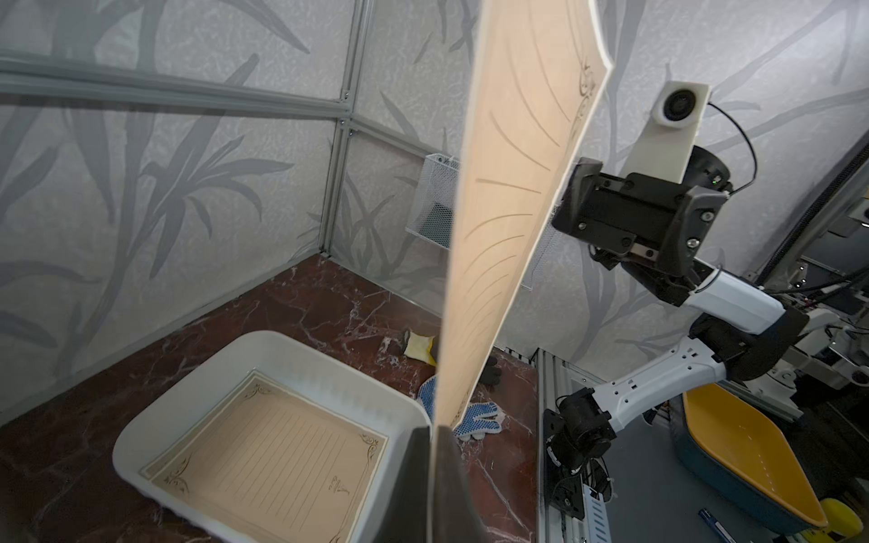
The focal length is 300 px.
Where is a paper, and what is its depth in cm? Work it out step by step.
Pixel: (273, 466)
Edge pixels: (195, 425), (359, 508)
Apparent size = sqrt((359 - 195)^2 + (508 - 425)^2) = 184 px
True size: about 26.2 cm
Distance = focal length * true size / apparent size = 300 * 26.2 / 184 = 42.7 cm
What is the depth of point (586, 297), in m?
0.804
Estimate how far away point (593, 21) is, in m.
0.091
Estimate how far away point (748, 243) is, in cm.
65.7
